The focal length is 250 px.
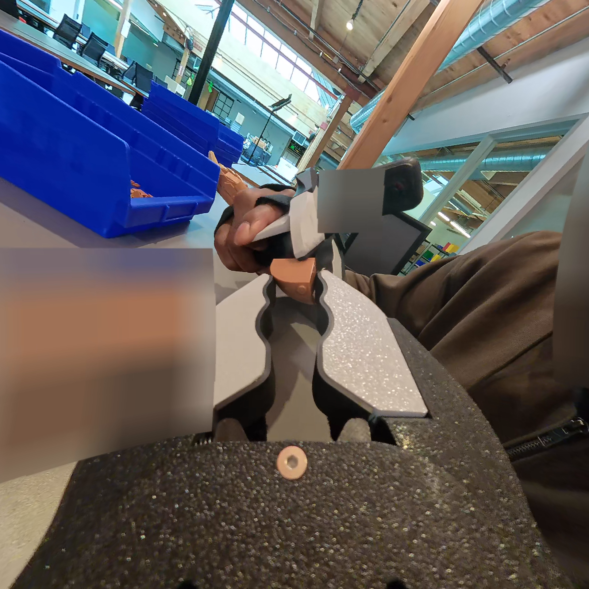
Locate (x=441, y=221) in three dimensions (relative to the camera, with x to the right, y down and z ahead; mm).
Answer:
(2970, -1481, 4980)

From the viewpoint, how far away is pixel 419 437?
58 millimetres

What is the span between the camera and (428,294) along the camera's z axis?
38.6 cm

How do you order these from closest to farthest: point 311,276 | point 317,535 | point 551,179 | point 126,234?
point 317,535, point 311,276, point 126,234, point 551,179

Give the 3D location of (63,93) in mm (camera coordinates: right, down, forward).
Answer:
(-354, -308, 379)

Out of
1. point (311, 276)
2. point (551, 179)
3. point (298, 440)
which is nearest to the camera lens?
point (311, 276)

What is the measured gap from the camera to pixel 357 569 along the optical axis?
3.8 centimetres

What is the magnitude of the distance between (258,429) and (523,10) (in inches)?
115.12

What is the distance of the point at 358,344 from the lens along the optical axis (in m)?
0.083

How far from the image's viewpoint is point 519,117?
2.315m

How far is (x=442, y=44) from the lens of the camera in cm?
141.0

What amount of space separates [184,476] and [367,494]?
35 mm

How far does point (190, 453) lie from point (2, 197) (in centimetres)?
32.8

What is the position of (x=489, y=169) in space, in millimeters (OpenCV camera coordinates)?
(2765, -1773, 3505)

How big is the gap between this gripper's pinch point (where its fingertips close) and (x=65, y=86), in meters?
0.519

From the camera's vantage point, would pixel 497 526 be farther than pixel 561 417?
No

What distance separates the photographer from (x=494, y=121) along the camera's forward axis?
2.613 metres

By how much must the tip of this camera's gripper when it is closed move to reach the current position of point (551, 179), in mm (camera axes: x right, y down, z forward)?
(1834, -808, 1619)

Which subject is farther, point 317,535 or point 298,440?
point 298,440

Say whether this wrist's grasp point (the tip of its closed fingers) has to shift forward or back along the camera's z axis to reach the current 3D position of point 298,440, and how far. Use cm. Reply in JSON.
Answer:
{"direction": "forward", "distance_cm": 5.1}

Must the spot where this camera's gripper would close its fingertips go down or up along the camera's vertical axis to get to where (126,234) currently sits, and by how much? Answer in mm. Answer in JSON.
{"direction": "up", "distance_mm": 61}

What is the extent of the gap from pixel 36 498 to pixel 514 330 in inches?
14.99

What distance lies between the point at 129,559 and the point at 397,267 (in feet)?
3.425

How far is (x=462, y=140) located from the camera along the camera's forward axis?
10.065 ft

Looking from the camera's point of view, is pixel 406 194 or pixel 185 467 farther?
pixel 406 194

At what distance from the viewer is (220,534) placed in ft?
0.134

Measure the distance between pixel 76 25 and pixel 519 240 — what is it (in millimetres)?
5949
